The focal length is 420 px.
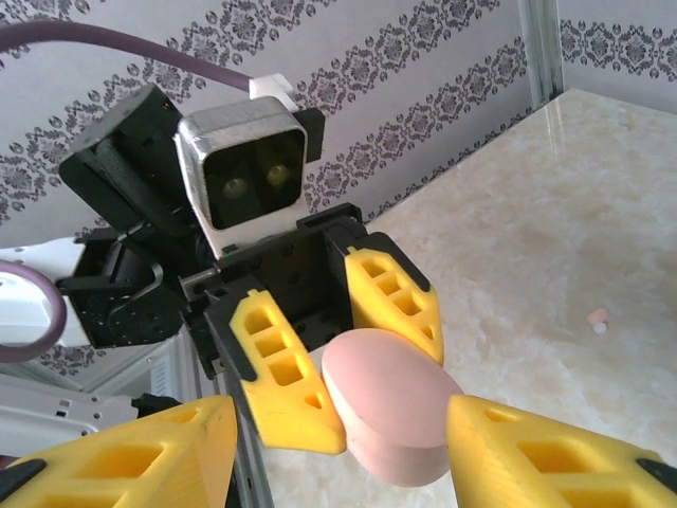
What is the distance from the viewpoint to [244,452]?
514 millimetres

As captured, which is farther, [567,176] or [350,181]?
[350,181]

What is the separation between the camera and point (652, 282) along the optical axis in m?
0.431

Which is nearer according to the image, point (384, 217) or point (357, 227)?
point (357, 227)

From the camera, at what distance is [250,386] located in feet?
0.467

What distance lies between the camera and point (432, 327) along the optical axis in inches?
6.40

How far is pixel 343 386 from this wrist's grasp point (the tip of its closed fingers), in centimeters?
4.4

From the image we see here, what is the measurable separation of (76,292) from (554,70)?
79.8 cm

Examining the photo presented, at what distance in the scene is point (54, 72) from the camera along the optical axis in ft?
1.638

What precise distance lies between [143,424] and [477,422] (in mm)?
61

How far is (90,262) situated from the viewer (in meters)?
0.270

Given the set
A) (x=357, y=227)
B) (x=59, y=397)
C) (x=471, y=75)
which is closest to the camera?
(x=357, y=227)

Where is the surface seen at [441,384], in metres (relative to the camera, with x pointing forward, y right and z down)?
(0.138, 0.034, 0.042)

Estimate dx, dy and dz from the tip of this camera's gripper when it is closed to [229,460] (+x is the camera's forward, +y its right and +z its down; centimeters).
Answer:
(-0.4, -2.4, 0.8)

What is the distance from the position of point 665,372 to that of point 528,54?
1.884 ft

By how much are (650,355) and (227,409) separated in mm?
440

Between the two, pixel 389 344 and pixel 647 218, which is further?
pixel 647 218

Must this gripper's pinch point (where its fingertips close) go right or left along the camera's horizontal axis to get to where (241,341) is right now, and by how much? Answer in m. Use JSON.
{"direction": "left", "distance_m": 0.036}

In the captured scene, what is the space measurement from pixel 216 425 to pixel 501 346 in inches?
17.05

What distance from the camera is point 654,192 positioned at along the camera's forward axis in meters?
0.500

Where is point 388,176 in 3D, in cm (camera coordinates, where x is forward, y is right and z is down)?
(75.1, 9.0, -14.8)

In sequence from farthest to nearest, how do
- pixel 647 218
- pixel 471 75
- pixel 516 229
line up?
pixel 471 75, pixel 516 229, pixel 647 218

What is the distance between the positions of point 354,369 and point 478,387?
1.129 feet

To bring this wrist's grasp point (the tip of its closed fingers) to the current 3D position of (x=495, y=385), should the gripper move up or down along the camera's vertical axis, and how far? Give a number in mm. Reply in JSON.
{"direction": "down", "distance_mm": 98}

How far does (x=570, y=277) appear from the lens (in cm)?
47.6

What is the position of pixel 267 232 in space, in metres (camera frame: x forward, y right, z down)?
(0.204, -0.035, -0.013)

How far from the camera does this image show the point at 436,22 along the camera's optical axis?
0.636 m
